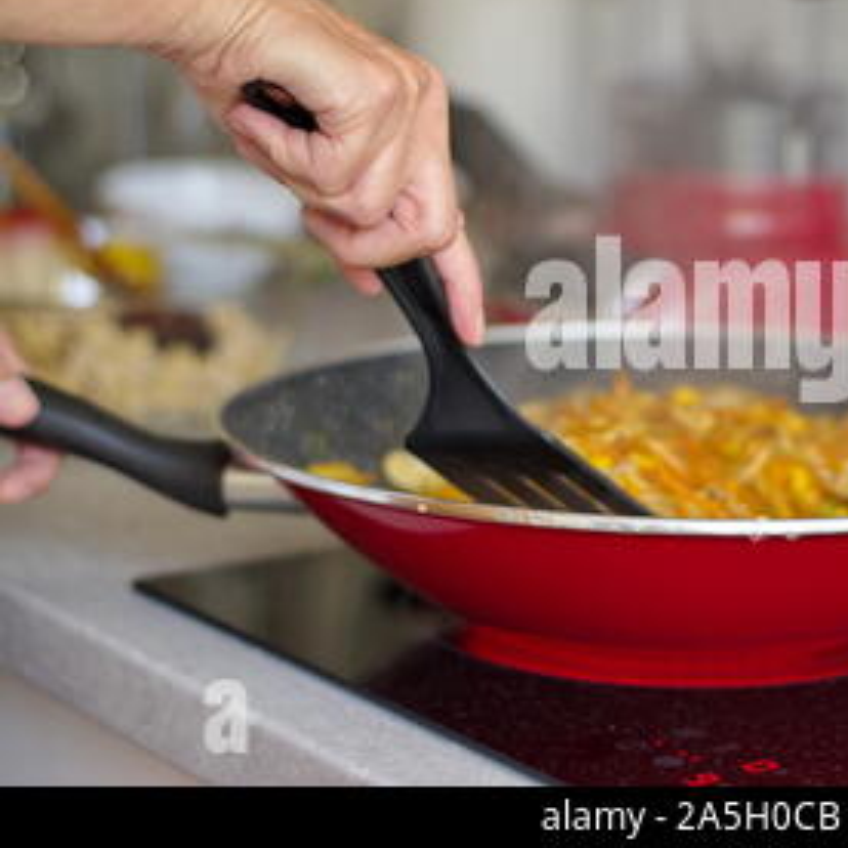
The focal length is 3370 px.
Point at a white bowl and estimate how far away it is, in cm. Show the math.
Pixel: (201, 222)
Opposite edges: (96, 185), (290, 238)
Span in pixels = sqrt((290 - 96)**2 + (238 - 185)**2) = 201 px
True span ~ 12.2 cm
Distance = focal length * true span / span in pixels = 3370 * 12.2 / 201 = 204.5 cm
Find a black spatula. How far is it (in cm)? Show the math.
Pixel: (471, 397)
Opposite edges: (247, 84), (554, 508)
Span in pixels = sqrt((554 - 247)**2 + (508 - 84)**2) = 523 px
True span ~ 19.3 cm
Distance = focal length * true span / span in pixels = 3370 * 19.3 / 523 = 124.4 cm
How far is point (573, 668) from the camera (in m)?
1.258
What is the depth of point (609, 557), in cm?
118.2
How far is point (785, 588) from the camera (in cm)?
119.3
